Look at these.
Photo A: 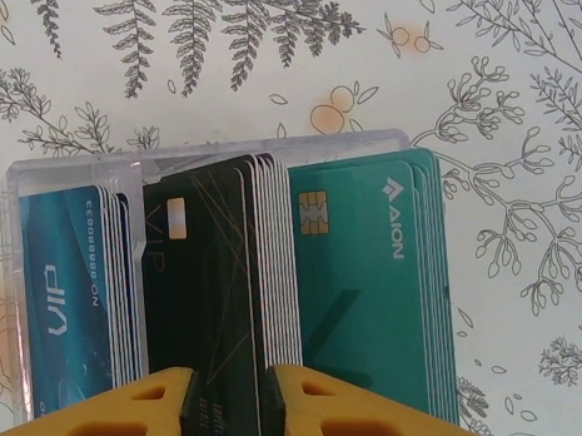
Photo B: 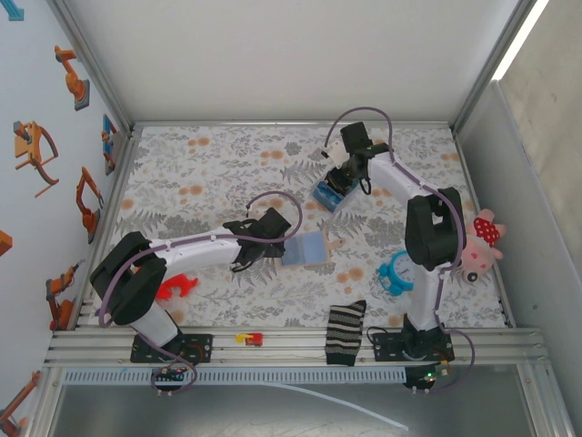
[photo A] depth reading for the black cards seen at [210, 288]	12 centimeters
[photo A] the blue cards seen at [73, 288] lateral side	left
